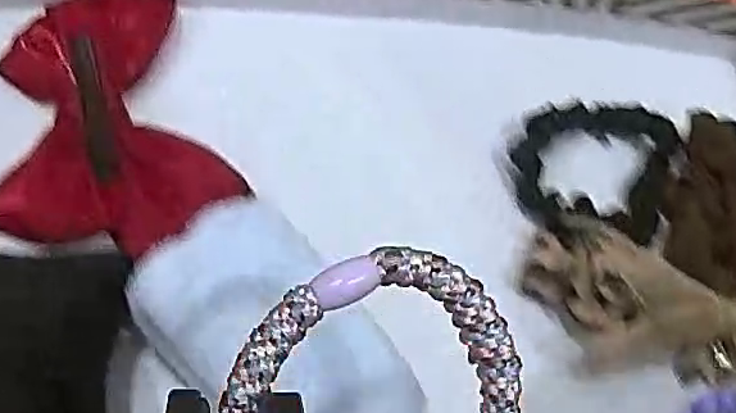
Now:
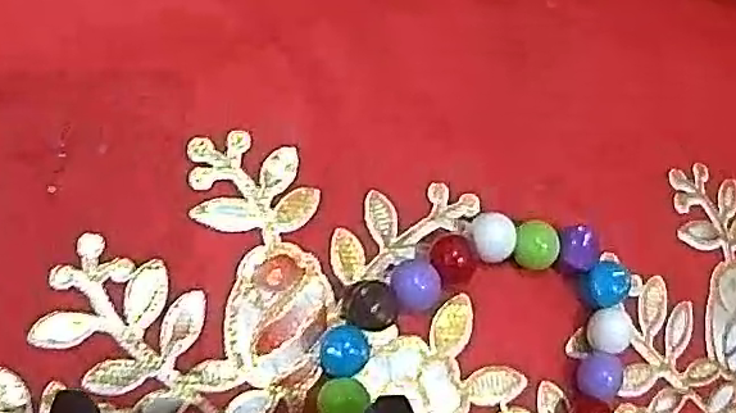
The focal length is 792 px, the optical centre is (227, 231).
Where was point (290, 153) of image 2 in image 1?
out of view
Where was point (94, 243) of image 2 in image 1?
out of view
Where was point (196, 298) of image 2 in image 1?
out of view
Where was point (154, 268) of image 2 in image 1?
out of view
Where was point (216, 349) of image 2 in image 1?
out of view
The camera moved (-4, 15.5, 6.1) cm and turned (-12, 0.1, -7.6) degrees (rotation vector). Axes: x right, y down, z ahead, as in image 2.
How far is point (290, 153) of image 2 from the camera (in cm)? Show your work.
Match in image 1: out of view, so can't triangulate
Depth ≈ 15.1 cm
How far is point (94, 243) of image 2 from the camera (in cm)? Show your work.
Match in image 1: out of view, so can't triangulate
Depth ≈ 14.5 cm
